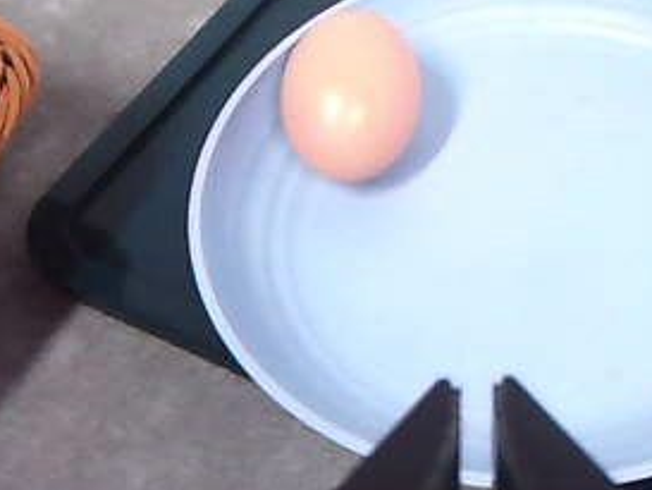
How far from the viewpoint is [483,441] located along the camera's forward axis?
0.362ft

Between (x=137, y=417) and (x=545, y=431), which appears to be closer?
(x=545, y=431)

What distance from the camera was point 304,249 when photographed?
32.4cm

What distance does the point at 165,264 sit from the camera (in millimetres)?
334

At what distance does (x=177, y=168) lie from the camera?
35.8 centimetres

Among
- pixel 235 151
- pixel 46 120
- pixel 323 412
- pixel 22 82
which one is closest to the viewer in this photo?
pixel 323 412

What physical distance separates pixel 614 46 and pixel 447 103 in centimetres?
6.0

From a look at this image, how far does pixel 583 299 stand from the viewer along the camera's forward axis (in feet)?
0.992

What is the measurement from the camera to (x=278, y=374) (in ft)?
0.912

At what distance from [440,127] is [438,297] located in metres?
0.064

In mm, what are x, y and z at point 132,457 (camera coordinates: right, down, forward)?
(-50, 56, 302)

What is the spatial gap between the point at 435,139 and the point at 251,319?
0.089 metres

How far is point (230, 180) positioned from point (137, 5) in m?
0.122

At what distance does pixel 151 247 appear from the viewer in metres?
0.339

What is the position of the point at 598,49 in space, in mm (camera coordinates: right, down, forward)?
(91, -65, 350)

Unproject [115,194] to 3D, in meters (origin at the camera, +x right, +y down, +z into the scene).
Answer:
(-0.066, -0.016, 0.355)

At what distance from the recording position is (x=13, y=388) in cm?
32.1

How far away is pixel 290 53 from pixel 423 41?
0.046 m

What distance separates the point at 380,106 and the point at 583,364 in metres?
0.094

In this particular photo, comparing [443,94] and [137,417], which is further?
[443,94]

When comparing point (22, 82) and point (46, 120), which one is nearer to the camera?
point (22, 82)

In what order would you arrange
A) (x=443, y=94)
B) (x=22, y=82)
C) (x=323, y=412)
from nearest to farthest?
(x=323, y=412) → (x=22, y=82) → (x=443, y=94)

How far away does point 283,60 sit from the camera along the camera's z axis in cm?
34.7
